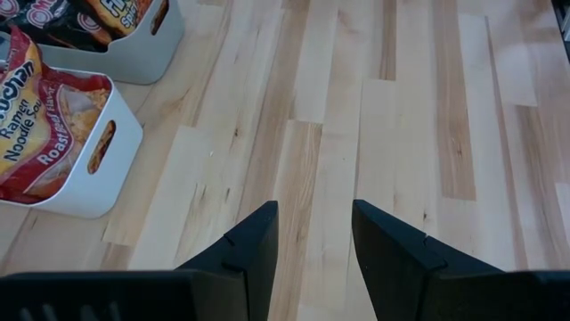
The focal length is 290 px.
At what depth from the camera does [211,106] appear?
0.37 meters

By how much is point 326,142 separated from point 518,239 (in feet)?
0.74

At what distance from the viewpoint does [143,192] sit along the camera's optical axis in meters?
0.33

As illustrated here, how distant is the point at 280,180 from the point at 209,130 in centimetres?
11.0

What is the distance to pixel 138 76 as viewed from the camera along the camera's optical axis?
37.4cm

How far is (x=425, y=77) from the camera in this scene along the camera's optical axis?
0.38 meters

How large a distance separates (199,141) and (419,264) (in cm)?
32.4

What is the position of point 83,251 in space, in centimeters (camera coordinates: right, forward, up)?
(-21.5, 30.0, -9.2)

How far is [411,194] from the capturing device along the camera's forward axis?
1.044ft

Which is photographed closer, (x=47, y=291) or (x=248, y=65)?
(x=47, y=291)

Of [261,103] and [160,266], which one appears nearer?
[160,266]

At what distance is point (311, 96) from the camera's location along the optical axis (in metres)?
0.38

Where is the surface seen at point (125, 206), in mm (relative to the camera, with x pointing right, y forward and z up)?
(-181, 320, -48)

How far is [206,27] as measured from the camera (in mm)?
432

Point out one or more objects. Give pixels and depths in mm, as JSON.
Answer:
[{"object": "white bin", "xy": [80, 186], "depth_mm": 263}, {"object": "grey bin", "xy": [134, 61], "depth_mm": 352}]

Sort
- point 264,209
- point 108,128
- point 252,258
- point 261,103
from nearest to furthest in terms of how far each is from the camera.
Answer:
point 252,258
point 264,209
point 108,128
point 261,103

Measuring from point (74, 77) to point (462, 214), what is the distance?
1.408 feet

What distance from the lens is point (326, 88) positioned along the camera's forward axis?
380mm
